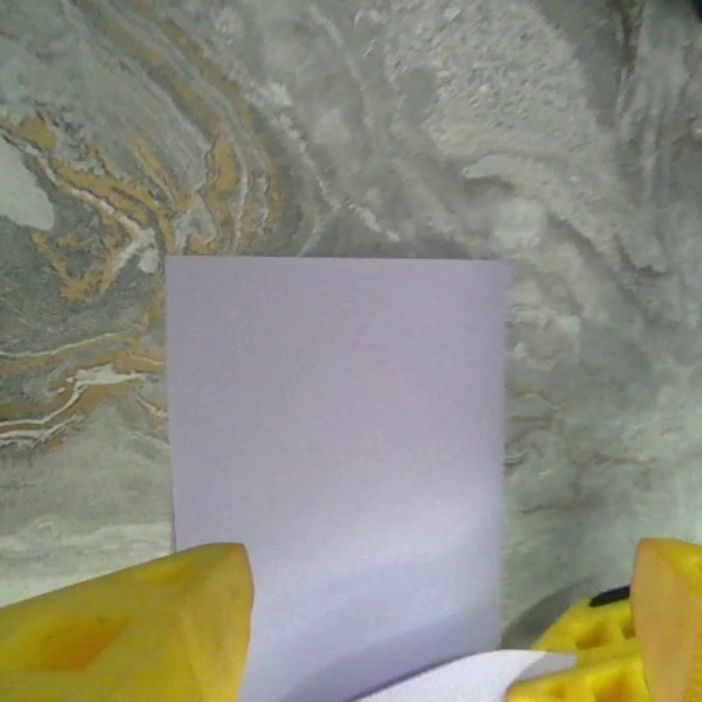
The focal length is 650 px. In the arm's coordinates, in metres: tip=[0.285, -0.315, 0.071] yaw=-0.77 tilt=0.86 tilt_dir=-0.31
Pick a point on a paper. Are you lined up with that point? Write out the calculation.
Paper: pixel (340, 383)
Where the gripper would land, going straight down: (238, 484)
Gap right in the picture ≈ 0.026 m
Gap up in the picture ≈ 0.018 m
Picture right, in the arm's axes = (cos(yaw), sin(yaw)) = (cos(-0.77), sin(-0.77)) = (0.718, -0.696)
Picture up, in the arm's axes = (-sin(yaw), cos(yaw)) = (0.696, 0.718)
Move = gap right × picture right + gap up × picture up = 0.026 × (0.718, -0.696) + 0.018 × (0.696, 0.718) = (0.031, -0.005) m
New position = tip + move = (0.285, -0.315) + (0.031, -0.005) = (0.316, -0.320) m
Distance to move = √(0.031² + (-0.005)²) = 0.031 m
Lined up (within 0.02 m)? 0.031 ≥ 0.02, so no
